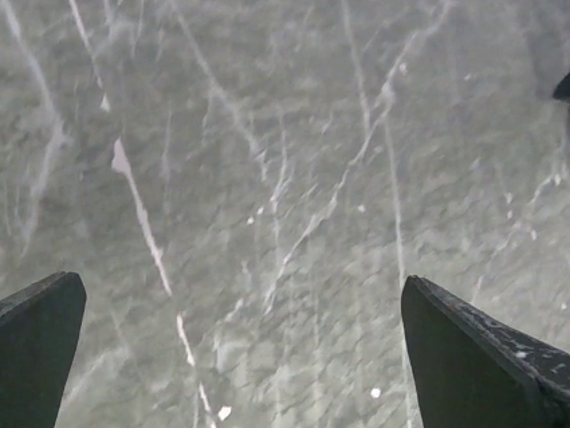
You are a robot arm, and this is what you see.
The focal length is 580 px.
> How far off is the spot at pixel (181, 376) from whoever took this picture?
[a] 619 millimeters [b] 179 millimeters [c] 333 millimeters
c
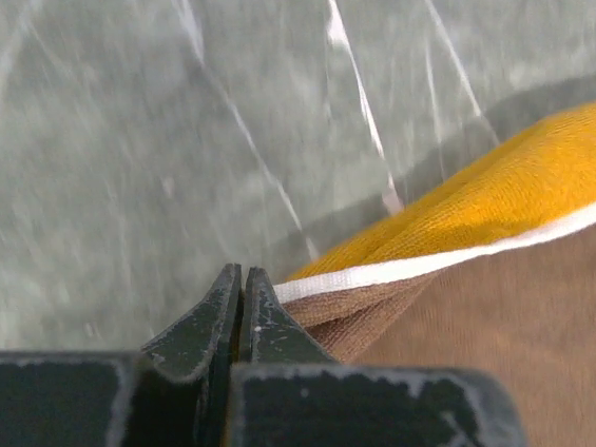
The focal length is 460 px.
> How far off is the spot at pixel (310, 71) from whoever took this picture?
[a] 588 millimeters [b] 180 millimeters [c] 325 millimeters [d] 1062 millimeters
b
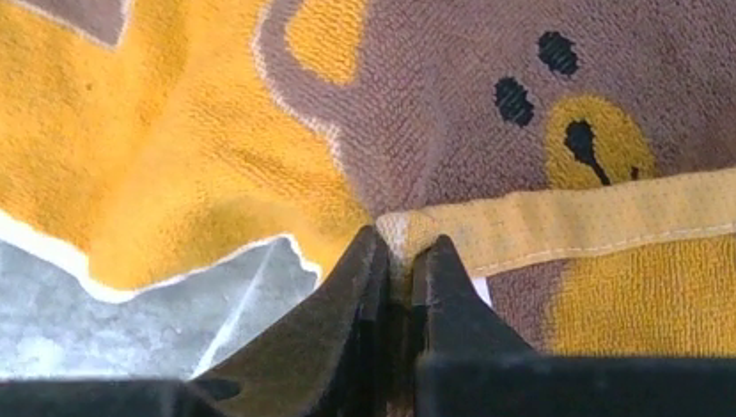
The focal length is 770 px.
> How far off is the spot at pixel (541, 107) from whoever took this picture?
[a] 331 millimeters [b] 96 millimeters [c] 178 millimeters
c
